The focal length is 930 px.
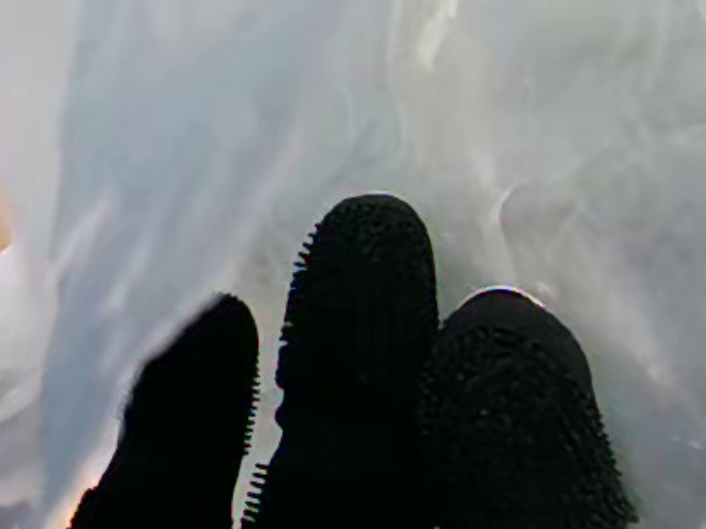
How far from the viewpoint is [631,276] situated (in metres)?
0.123

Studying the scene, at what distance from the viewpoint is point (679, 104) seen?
0.118m

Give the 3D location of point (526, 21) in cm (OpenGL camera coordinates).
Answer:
(2.0, 3.1, -13.1)

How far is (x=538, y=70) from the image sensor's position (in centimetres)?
13.0

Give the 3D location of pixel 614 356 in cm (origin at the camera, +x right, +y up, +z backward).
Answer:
(2.9, -1.1, -12.5)

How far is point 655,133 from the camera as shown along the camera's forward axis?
120 millimetres

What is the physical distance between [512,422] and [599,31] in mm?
49

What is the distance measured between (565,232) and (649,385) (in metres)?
0.020

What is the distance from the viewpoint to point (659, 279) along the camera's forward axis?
12.1cm

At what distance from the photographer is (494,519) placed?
104 millimetres

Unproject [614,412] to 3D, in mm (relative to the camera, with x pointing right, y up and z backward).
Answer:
(29, -17, -126)

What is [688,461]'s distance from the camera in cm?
11.9

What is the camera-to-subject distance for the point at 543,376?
108 millimetres

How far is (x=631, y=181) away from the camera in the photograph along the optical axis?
0.122 metres

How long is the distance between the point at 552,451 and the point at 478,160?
46 mm
